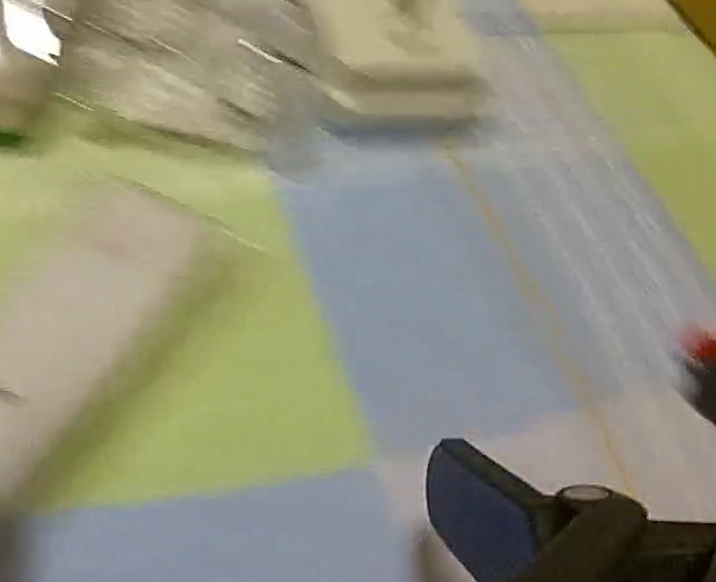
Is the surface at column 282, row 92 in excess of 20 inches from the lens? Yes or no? no
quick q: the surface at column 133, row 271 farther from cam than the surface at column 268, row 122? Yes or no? no
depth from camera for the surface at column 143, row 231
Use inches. 8.9 inches
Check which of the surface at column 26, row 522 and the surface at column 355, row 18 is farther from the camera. the surface at column 355, row 18
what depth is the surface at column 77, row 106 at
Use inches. 10.4 inches
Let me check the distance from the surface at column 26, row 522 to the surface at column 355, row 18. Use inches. 7.7 inches
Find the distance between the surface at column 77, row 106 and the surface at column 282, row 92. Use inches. 2.8 inches
